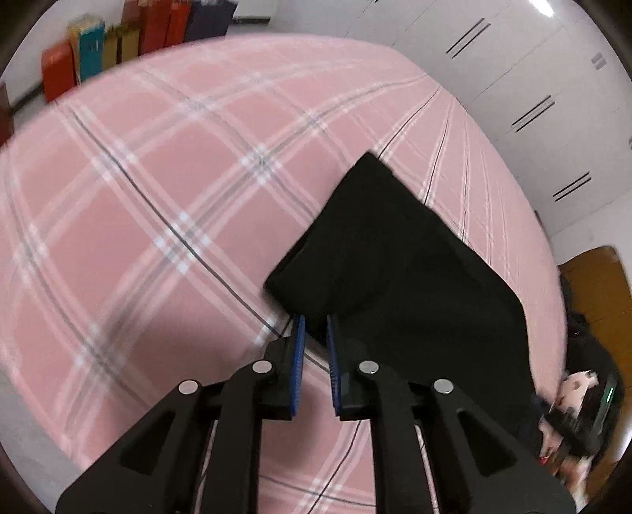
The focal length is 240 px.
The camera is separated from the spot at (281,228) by 8 inches.
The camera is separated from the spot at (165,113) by 7 inches.
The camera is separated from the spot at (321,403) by 6 inches.
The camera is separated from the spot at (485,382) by 9 inches.
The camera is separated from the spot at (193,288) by 6 inches.
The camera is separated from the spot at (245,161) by 8 inches.
